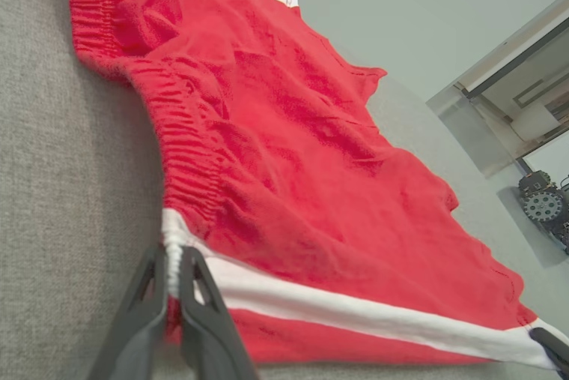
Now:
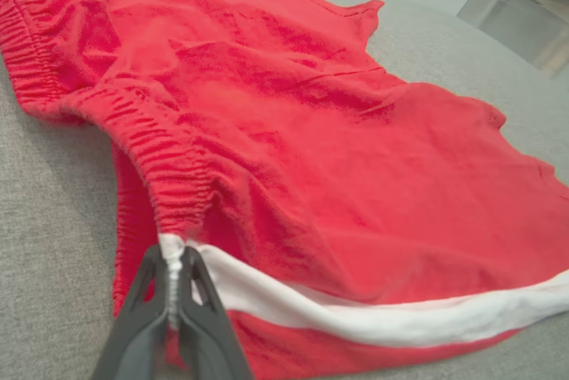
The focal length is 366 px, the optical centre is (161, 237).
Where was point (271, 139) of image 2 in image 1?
[287, 157]
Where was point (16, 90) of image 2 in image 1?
[75, 35]
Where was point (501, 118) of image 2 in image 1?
[455, 202]
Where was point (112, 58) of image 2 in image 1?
[175, 32]
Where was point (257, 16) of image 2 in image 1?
[290, 45]
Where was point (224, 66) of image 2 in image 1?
[261, 79]
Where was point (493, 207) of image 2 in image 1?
[435, 270]
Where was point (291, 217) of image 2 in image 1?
[306, 226]
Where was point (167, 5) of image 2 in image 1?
[223, 6]
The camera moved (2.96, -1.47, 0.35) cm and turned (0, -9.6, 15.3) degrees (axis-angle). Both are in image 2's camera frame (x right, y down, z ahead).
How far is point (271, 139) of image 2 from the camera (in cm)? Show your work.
Same point in image 1: (287, 157)
Lens distortion: small
Corrected for the turn = (287, 157) rotated by (0, 9.6, -15.3) degrees = (331, 110)
Shift in x = 331 - 271 = 60 px
Pixels from centre = 331 - 161 = 170 px
Depth = (focal length * move right - pixels from centre * move ahead) / shift = (366 * 2.96 - 170 * 0.35) / 60 = (1083.36 - 59.5) / 60 = 1023.86 / 60 = 17.1 cm
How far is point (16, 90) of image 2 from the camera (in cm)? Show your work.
Same point in image 1: (75, 35)
Lens distortion: small
Corrected for the turn = (75, 35) rotated by (0, 9.6, -15.3) degrees = (89, 63)
Shift in x = 89 - 16 = 73 px
Pixels from centre = 89 - 161 = -72 px
Depth = (focal length * move right - pixels from centre * move ahead) / shift = (366 * 2.96 - (-72) * 0.35) / 73 = (1083.36 - (-25.2)) / 73 = 1108.56 / 73 = 15.2 cm
